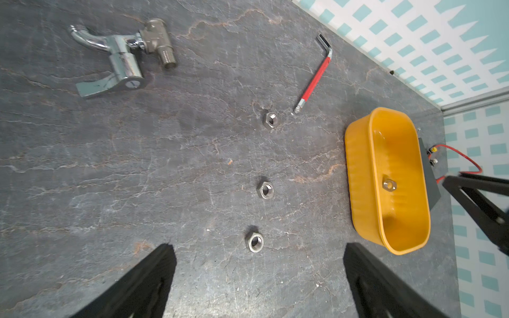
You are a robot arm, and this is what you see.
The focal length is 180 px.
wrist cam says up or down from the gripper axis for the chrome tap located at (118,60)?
up
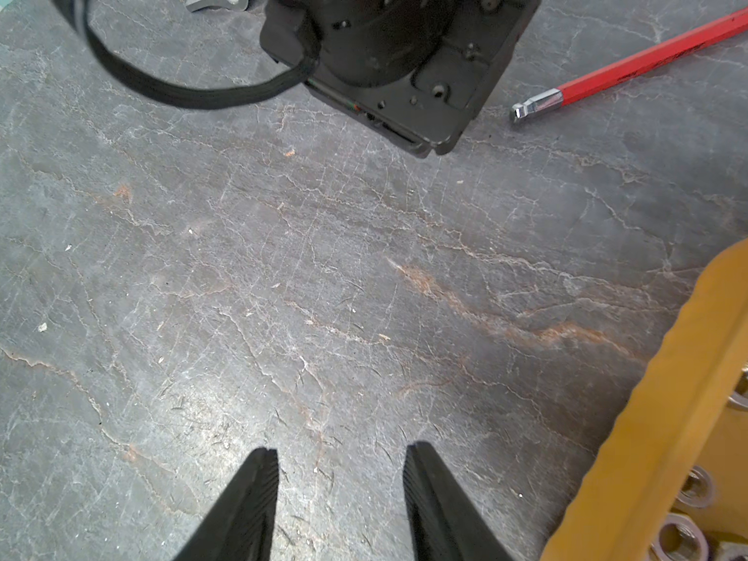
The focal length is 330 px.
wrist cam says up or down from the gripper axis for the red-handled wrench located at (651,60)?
up
